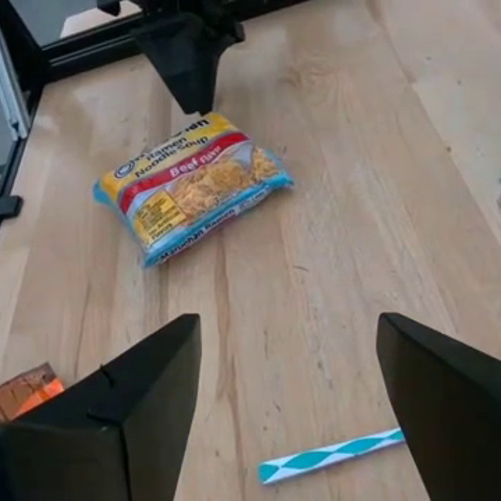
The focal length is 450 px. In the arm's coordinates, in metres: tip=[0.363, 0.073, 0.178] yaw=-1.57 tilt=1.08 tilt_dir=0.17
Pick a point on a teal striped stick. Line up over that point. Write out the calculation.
Teal striped stick: pixel (333, 457)
Going straight down, the gripper lands at: (364, 489)
Error right in the picture ≈ -0.013 m
Error up in the picture ≈ 0.015 m
Picture right, in the arm's axes = (cos(yaw), sin(yaw)) = (cos(-1.57), sin(-1.57)) = (0.001, -1.000)
Picture up, in the arm's axes = (-sin(yaw), cos(yaw)) = (1.000, 0.001)
Move = error right × picture right + error up × picture up = -0.013 × (0.001, -1.000) + 0.015 × (1.000, 0.001) = (0.015, 0.013) m
Target = tip + move = (0.363, 0.073) + (0.015, 0.013) = (0.378, 0.086) m
Distance to move = √(0.015² + 0.013²) = 0.01985 m
Lined up before the move (within 0.02 m)? 0.01985 < 0.02, so yes
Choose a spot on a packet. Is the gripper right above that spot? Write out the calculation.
Packet: pixel (194, 184)
Going straight down, the gripper lands at: (364, 489)
Error right in the picture ≈ -0.091 m
Error up in the picture ≈ 0.210 m
Picture right, in the arm's axes = (cos(yaw), sin(yaw)) = (cos(-1.57), sin(-1.57)) = (0.001, -1.000)
Picture up, in the arm's axes = (-sin(yaw), cos(yaw)) = (1.000, 0.001)
Move = error right × picture right + error up × picture up = -0.091 × (0.001, -1.000) + 0.210 × (1.000, 0.001) = (0.210, 0.091) m
Target = tip + move = (0.363, 0.073) + (0.210, 0.091) = (0.573, 0.164) m
Distance to move = √(0.210² + 0.091²) = 0.229 m
Lined up (within 0.02 m)? 0.229 ≥ 0.02, so no
